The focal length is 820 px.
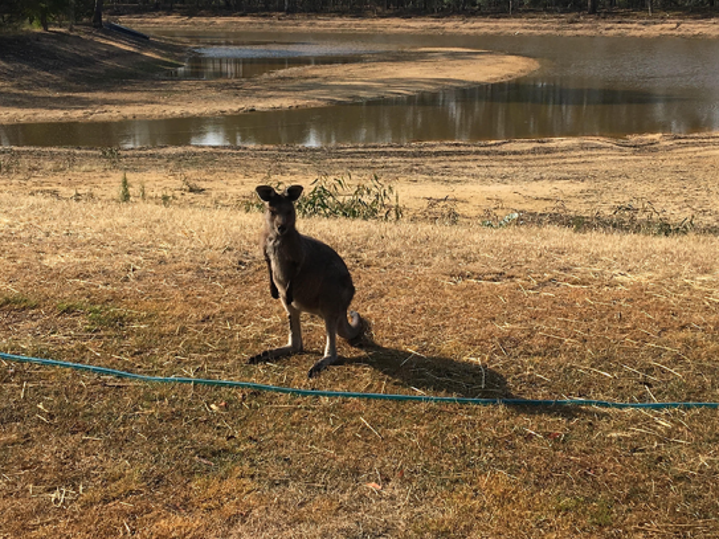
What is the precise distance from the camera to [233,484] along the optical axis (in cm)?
447

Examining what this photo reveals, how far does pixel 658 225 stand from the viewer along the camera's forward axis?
1288 centimetres

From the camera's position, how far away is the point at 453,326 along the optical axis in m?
6.67

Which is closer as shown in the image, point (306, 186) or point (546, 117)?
point (306, 186)

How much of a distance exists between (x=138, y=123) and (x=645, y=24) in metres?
56.7

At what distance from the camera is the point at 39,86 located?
1458 inches

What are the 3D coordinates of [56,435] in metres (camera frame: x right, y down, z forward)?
(-1.80, 0.99, 4.91)

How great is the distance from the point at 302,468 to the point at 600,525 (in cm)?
165

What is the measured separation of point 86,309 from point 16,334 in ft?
2.08

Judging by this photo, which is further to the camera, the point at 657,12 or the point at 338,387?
the point at 657,12

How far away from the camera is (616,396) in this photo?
5.52 metres

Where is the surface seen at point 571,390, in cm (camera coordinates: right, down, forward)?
(147, 83, 560)

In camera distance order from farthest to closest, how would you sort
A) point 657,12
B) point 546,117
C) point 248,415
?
point 657,12 > point 546,117 > point 248,415

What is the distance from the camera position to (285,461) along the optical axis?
4708mm

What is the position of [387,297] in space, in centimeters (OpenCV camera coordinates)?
(25, 25, 734)

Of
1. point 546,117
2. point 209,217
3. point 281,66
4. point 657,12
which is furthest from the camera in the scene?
point 657,12

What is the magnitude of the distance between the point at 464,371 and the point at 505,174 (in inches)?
571

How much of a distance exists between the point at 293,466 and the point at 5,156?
1823 cm

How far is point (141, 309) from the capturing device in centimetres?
684

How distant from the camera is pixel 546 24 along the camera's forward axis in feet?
251

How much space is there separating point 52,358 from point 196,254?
2800 mm

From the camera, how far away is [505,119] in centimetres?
3040

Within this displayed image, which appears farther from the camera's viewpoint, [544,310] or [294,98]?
[294,98]
